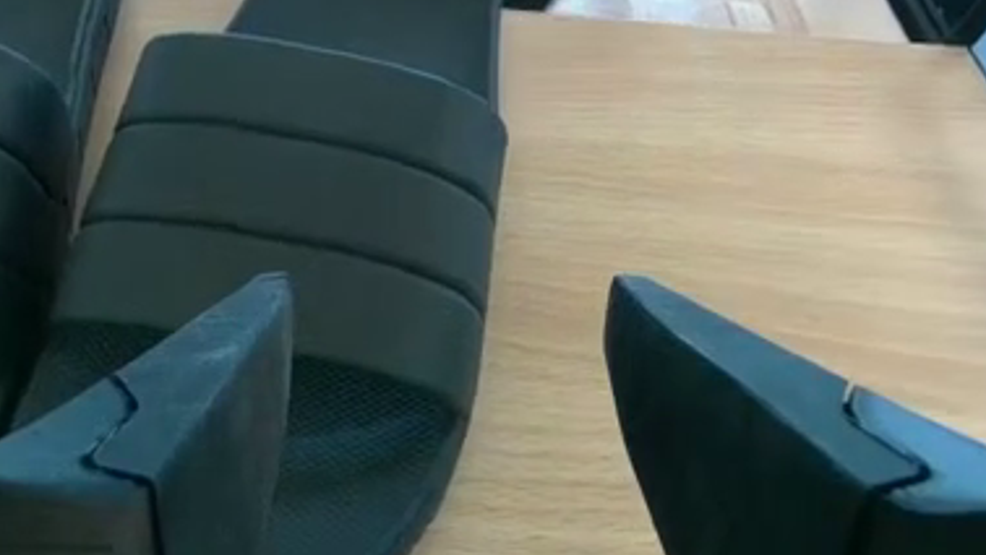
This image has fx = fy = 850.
fingertip-to-black slides at (285, 220) lateral offset (cm): left by 2.7
approach-axis distance from the fingertips to the black slides at (285, 220) (cm): 6.1
